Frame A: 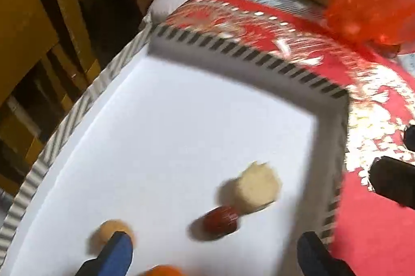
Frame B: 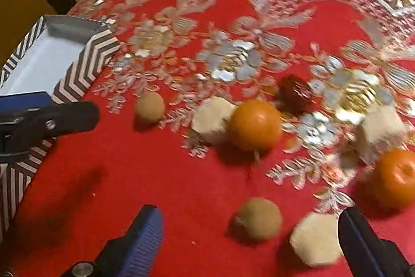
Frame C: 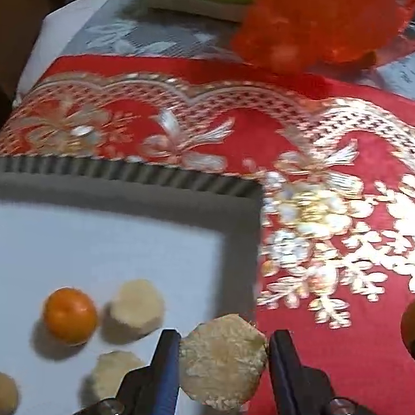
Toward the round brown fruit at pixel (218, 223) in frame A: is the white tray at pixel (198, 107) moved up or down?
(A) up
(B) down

B

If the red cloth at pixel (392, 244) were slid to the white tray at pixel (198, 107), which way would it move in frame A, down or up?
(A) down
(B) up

B

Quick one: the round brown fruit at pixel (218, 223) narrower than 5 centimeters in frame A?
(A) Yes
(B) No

A

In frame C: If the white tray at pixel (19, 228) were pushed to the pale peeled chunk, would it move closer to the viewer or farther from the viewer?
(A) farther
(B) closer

B

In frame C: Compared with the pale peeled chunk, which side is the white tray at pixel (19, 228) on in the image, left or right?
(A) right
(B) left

B

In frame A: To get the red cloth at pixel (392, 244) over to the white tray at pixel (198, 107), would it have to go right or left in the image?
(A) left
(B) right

A

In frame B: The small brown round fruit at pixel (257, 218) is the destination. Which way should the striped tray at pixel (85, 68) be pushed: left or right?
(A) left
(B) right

B

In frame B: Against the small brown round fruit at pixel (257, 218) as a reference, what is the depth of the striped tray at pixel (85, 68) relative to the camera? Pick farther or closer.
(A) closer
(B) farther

B

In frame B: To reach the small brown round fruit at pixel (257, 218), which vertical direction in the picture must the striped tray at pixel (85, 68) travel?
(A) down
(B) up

A

